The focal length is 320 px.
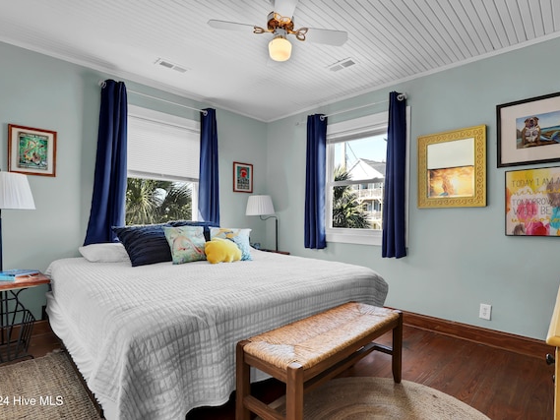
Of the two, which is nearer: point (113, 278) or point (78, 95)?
point (113, 278)

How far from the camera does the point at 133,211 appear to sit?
355cm

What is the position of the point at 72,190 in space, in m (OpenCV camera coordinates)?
(-1.95, -0.19, 3.03)

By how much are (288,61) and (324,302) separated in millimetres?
2222

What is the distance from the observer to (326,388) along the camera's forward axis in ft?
6.46

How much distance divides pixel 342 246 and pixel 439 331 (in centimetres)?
134

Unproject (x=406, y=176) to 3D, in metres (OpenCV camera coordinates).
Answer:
(1.32, -0.35, 3.24)

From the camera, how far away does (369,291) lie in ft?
7.96

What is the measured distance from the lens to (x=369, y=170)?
371 centimetres

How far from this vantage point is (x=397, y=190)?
3183 millimetres

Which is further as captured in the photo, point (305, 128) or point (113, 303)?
point (305, 128)

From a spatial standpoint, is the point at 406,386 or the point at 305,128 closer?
the point at 406,386

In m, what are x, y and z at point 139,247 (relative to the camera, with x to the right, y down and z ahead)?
(-1.17, 0.31, 2.67)

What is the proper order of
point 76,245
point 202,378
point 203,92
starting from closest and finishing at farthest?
point 202,378
point 76,245
point 203,92

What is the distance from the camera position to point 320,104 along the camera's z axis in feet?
13.3

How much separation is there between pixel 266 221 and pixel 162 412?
347 cm

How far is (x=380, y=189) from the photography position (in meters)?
3.60

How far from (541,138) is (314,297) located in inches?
87.2

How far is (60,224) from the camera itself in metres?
2.96

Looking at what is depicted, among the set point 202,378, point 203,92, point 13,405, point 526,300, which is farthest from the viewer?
point 203,92

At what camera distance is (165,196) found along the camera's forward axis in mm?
3782

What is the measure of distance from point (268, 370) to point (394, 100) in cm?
286

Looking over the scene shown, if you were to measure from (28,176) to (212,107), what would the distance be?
2089 millimetres
